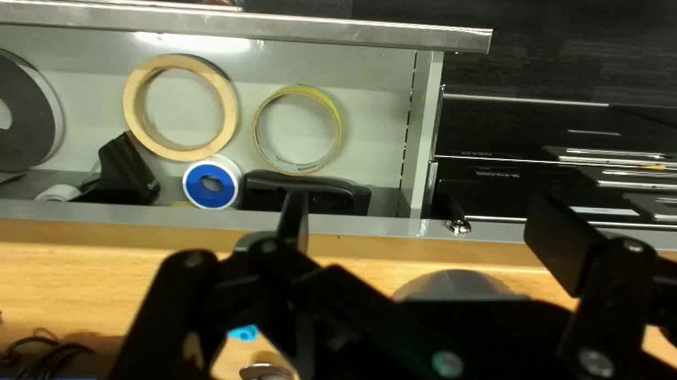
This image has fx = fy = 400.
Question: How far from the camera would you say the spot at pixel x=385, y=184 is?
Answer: 40.4 cm

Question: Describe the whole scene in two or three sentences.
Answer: An open grey metal drawer holds several rolls of tape, including a tan one, a yellowish one and a dark one, along with a small blue and white spool and some black objects. In front of it is a light wooden surface with dark cables at the lower left. Black gripper parts cover much of the bottom of the view, and the area to the right of the drawer is dark.

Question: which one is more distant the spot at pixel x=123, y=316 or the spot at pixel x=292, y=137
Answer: the spot at pixel x=292, y=137

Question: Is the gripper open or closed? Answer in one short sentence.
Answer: The gripper is open, with its fingers spread wide apart.

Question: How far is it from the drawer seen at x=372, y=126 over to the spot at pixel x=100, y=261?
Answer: 25.0 cm

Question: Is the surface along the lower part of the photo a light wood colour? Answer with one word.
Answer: Yes

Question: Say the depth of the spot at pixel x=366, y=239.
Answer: 32.4 cm

